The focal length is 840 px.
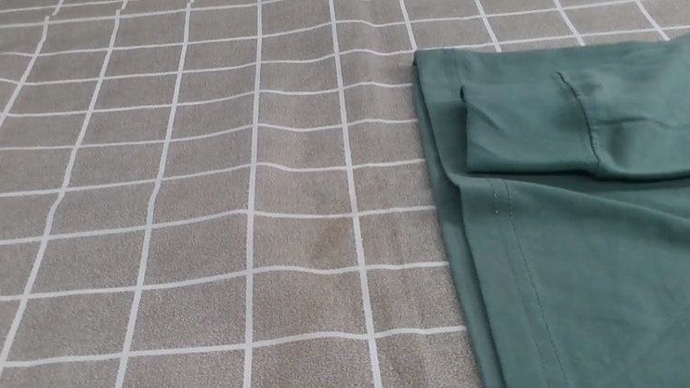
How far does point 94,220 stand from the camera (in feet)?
1.272

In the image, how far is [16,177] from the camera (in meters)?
0.421

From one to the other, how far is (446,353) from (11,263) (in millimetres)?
196

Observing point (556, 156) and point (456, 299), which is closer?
point (456, 299)

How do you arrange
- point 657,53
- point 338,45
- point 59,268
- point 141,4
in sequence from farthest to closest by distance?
point 141,4 > point 338,45 > point 657,53 > point 59,268

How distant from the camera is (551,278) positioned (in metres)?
0.337

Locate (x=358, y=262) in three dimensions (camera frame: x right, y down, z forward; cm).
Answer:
(0.6, 2.9, 35.3)

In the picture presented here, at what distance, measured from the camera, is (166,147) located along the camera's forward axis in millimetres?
437

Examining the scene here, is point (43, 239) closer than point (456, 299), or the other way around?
point (456, 299)

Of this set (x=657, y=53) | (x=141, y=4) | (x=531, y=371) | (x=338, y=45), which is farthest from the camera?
(x=141, y=4)

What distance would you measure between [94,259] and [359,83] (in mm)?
188

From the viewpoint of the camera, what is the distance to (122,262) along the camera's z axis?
36.2 cm

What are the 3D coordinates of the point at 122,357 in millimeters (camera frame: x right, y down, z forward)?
(-86, 63, 316)

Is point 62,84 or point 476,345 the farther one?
point 62,84

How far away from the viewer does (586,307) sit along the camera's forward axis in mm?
323

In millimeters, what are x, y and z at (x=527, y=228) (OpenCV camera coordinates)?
(78, 15, 360)

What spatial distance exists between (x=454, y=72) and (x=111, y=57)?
21.3 centimetres

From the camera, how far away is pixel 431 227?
0.370m

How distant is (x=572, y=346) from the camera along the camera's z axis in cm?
30.7

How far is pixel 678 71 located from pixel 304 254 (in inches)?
8.73

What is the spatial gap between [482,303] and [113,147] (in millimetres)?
219

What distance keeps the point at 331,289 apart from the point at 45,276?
12.5cm

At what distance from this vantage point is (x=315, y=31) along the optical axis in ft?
1.760
